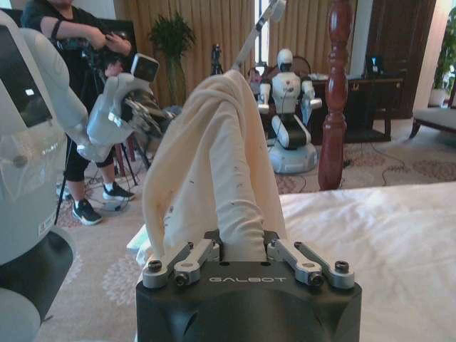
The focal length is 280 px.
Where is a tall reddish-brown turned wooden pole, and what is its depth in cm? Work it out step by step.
Location: (335, 126)
Edges: (325, 94), (347, 95)
Span in the image = √((347 − 325)² + (95 − 94)²) = 22 px
Physical span ≈ 7.9 cm
Distance from the camera = focal length × physical span ÷ span in the image = 280 × 7.9 ÷ 22 = 100.5 cm
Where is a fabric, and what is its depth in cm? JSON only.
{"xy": [393, 231], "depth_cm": 77.3}
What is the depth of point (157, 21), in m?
4.454
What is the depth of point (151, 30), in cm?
447.0
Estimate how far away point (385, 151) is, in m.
3.346
